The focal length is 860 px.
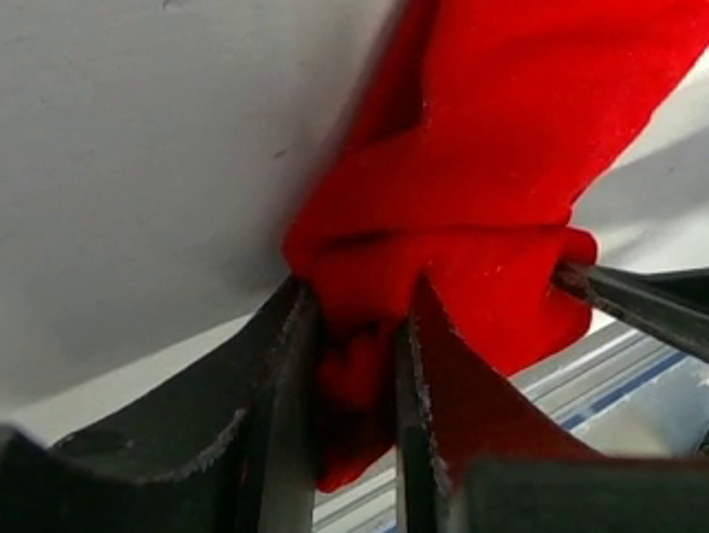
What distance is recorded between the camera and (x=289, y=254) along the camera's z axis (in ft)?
0.46

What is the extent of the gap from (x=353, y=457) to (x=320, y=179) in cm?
4.9

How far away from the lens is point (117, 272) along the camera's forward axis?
12.1 cm

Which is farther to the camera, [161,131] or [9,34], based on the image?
[161,131]

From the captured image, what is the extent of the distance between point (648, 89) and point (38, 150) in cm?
10.5

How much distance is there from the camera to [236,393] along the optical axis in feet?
0.30

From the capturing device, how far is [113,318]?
12.9cm

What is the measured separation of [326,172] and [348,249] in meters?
0.01

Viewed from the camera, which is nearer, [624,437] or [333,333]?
[333,333]

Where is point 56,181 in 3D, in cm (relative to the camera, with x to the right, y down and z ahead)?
(-3.4, -1.0, 10.0)

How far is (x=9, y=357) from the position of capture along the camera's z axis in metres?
0.12

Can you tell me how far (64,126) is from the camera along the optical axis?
0.311 feet

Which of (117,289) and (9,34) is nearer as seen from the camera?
(9,34)

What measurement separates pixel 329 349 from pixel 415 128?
4.0cm

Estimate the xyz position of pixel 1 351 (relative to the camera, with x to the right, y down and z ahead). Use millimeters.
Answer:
(-48, 11, 119)

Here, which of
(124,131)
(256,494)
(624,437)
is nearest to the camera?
(256,494)

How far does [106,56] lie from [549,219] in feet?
0.32

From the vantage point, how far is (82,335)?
0.420ft

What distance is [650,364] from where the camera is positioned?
391 mm

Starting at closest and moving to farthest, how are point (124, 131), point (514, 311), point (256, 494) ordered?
point (256, 494), point (124, 131), point (514, 311)

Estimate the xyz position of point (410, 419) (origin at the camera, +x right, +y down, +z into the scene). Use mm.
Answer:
(6, 15, 86)

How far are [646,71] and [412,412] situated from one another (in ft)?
0.29

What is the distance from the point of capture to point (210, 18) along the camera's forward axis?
94 millimetres
